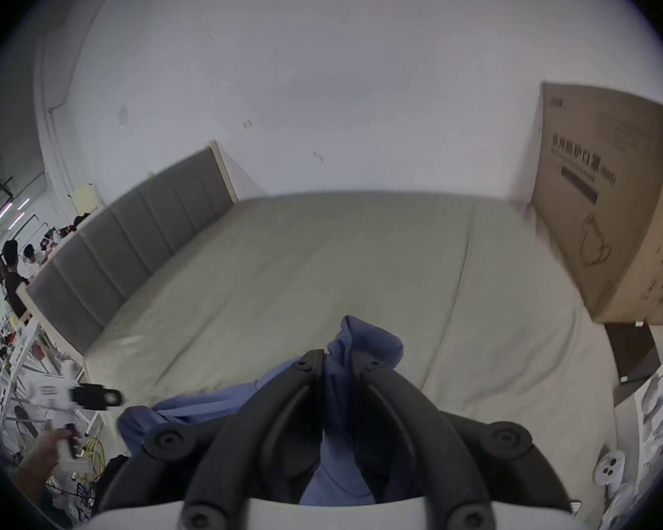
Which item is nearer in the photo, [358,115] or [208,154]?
[358,115]

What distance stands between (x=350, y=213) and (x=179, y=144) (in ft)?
4.079

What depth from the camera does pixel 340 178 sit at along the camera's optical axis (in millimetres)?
927

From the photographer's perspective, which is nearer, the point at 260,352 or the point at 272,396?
the point at 272,396

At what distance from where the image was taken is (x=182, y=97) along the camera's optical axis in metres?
0.833

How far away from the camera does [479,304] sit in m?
0.382

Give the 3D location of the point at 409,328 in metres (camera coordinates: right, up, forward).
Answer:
(0.145, -0.119, 0.383)

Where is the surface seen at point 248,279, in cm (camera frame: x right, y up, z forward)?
(-23.3, -4.0, 58.9)

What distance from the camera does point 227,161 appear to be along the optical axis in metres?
1.052

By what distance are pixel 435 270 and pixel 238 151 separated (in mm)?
1080

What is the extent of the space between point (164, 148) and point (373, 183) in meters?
1.462

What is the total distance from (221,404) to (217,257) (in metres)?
0.540

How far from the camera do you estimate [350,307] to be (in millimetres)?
451

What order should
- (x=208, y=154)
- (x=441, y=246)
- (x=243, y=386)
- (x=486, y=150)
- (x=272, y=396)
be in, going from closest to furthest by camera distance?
(x=272, y=396) < (x=243, y=386) < (x=441, y=246) < (x=486, y=150) < (x=208, y=154)

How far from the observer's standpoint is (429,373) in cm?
31.0

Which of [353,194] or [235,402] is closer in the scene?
[235,402]

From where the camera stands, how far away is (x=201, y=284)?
0.616 meters

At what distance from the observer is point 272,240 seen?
0.726m

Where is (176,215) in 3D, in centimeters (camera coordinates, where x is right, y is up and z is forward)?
(-71.4, 22.7, 84.4)

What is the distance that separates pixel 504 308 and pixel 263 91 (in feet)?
3.720

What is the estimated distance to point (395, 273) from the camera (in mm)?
500

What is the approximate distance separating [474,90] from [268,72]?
80.8cm

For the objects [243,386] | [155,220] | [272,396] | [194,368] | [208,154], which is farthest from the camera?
[208,154]
